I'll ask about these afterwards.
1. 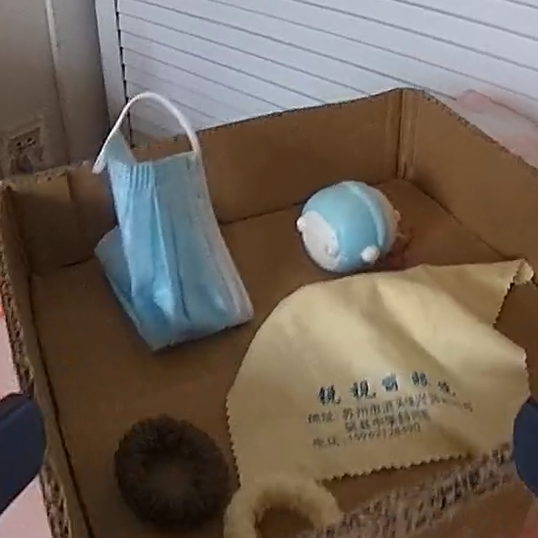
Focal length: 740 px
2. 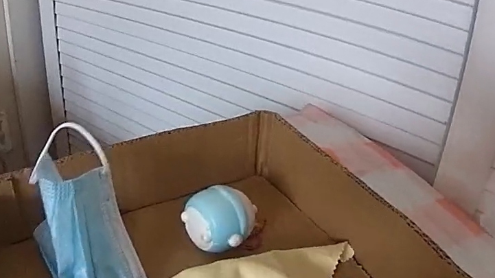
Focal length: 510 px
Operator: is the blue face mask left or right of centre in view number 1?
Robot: left
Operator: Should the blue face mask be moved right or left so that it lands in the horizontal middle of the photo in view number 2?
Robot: right
